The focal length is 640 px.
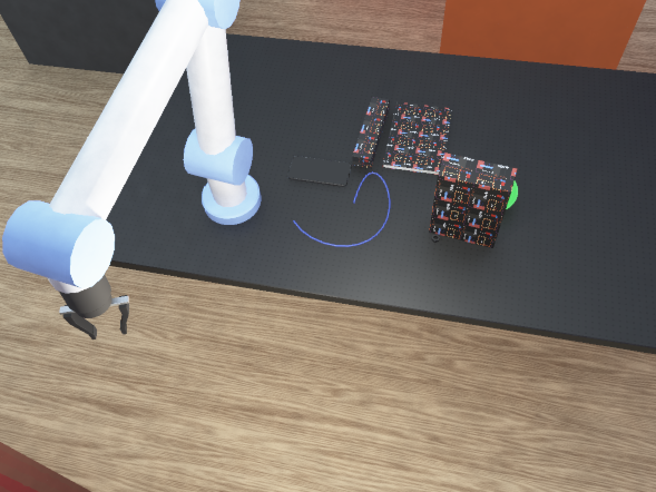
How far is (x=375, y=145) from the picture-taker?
5.155ft

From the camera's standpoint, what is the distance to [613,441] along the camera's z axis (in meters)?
1.84

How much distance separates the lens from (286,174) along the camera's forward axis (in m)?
1.58

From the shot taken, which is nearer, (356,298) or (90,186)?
(90,186)

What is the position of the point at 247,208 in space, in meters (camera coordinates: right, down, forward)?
(-0.188, -0.088, 1.487)

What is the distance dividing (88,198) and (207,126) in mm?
408

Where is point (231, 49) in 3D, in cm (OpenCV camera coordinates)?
(-28.1, -57.0, 183.1)

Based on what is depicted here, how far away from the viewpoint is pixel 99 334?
2092 millimetres

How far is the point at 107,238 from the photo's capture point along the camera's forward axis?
96.2 cm

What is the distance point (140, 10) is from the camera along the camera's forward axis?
241.3 centimetres

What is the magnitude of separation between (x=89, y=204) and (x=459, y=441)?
1.33m

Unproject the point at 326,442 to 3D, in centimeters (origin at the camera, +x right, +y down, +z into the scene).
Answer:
(-0.3, 57.7, 187.3)

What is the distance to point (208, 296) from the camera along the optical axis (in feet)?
7.04

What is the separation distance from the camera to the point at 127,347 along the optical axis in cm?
206.2

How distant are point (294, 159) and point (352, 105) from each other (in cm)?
23.9

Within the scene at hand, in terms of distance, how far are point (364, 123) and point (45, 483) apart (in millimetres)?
1158

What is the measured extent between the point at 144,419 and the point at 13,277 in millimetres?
747

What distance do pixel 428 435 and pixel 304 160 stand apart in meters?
0.89

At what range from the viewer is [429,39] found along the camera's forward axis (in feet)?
9.04

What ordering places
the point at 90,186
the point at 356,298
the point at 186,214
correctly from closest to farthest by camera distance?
the point at 90,186
the point at 356,298
the point at 186,214

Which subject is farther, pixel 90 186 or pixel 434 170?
pixel 434 170

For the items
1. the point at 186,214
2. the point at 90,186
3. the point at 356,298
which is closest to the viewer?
the point at 90,186
